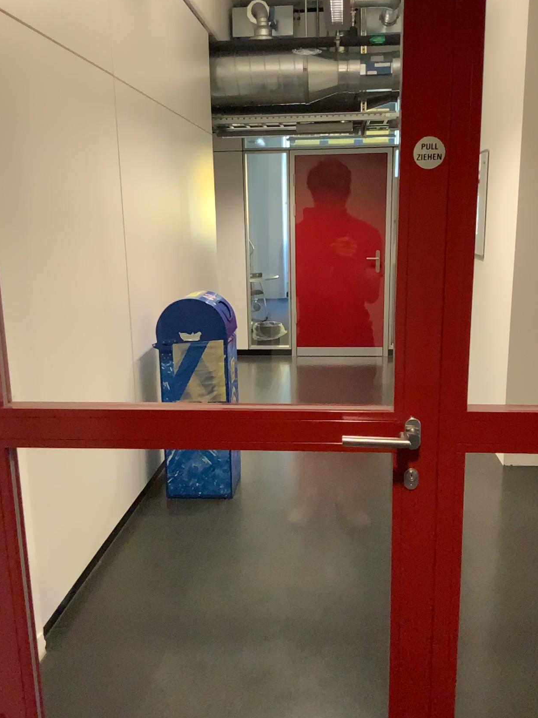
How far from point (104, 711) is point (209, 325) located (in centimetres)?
195

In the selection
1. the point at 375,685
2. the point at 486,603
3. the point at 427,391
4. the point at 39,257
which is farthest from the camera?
the point at 486,603

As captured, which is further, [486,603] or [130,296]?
[130,296]

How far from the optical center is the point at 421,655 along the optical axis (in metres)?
1.58

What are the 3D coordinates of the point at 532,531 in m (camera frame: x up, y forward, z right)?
(-0.82, 3.25, 1.25)

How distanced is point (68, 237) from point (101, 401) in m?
0.72

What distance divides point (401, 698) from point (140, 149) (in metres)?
3.03

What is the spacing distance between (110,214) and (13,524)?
1941 millimetres

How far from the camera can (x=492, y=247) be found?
4388 millimetres

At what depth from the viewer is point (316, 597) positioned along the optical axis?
2.78 metres

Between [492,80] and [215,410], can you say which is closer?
[215,410]

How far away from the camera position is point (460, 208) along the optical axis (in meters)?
1.36

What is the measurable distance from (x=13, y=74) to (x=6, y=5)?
8.1 inches

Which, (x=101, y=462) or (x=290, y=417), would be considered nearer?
(x=290, y=417)

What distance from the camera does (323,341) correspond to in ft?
10.5

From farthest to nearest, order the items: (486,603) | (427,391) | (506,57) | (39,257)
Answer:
1. (506,57)
2. (486,603)
3. (39,257)
4. (427,391)

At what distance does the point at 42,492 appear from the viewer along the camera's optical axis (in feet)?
8.20

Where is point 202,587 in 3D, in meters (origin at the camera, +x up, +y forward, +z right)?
(-0.95, 2.88, -0.28)

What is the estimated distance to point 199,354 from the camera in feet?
12.0

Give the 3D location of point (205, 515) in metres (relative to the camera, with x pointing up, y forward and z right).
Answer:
(-0.81, 3.59, -0.33)

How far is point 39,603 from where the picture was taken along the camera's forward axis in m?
2.43

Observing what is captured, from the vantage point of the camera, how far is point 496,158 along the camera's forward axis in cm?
426

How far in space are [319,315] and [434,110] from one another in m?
1.92
